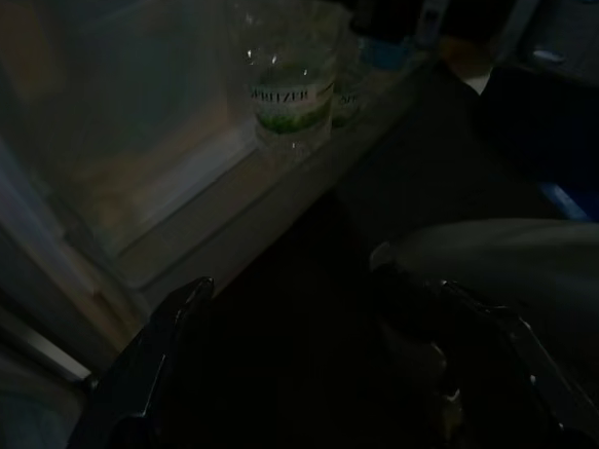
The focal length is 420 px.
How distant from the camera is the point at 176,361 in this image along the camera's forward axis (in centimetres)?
7.7

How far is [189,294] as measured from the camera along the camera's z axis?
0.093 metres

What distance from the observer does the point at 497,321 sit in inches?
3.30

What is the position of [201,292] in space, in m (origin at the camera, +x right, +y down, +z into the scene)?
(-0.023, 0.016, 0.097)

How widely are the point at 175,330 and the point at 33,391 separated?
51.3 cm

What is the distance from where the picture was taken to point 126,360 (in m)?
0.074

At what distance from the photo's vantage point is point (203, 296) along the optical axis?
0.098 metres

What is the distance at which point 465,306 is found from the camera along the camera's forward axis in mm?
94

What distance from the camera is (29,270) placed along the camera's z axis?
319mm

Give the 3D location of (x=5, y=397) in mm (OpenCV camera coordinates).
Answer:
(-292, 172, 411)

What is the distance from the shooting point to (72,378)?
22.45 inches

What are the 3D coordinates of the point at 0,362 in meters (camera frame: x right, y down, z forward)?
(-0.297, 0.137, 0.410)

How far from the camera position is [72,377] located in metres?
0.567
